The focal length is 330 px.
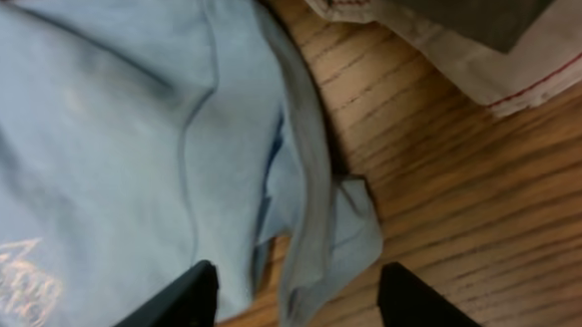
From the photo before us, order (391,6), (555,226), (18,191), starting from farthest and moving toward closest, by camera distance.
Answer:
(18,191)
(555,226)
(391,6)

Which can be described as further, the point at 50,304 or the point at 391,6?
the point at 50,304

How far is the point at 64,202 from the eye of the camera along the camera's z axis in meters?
0.18

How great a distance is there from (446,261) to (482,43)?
0.312ft

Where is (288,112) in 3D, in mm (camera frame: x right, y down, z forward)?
(-1, -18, 116)

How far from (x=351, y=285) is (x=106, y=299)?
14.0cm

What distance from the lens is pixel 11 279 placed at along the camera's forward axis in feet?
0.67

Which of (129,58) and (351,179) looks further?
(129,58)

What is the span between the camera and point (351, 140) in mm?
136

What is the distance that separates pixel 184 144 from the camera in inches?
5.07

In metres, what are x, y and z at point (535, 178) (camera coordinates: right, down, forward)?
(0.093, 0.006, 0.120)

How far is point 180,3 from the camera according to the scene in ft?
0.48

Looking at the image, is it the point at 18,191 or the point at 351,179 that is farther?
the point at 18,191

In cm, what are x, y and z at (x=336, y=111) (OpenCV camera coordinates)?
(1.9, -2.2, 13.5)

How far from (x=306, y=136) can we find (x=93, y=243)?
5.60 inches

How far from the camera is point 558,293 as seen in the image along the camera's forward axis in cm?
12.4

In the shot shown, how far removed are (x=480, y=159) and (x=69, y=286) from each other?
0.23 metres

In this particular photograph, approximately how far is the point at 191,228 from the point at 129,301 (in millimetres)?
64

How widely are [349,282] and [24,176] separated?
0.623 ft

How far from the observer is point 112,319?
0.613 ft

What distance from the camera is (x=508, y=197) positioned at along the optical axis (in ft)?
0.40

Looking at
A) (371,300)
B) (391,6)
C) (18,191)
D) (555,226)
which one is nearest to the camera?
(391,6)

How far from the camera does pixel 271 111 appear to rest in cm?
12.7
